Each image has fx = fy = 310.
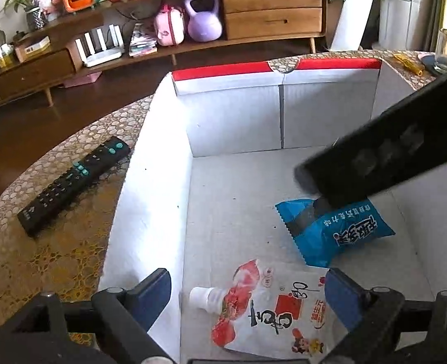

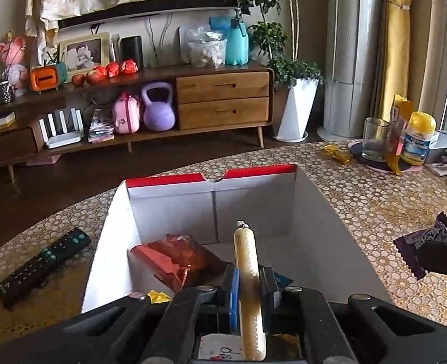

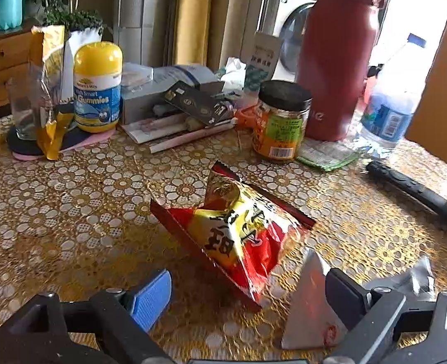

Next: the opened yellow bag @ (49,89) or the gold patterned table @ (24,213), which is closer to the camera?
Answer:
The gold patterned table
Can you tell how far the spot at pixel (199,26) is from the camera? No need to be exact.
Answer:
Roughly 132 cm
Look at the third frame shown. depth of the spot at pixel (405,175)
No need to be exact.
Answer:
Roughly 38 cm
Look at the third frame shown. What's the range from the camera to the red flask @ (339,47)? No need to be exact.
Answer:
Roughly 34 cm
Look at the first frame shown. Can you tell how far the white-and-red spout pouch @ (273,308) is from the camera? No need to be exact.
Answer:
Roughly 18 cm
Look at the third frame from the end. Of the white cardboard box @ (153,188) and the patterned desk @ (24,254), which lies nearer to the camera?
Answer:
The white cardboard box
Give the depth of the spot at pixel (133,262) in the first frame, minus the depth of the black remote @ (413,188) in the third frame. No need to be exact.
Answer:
-17 cm
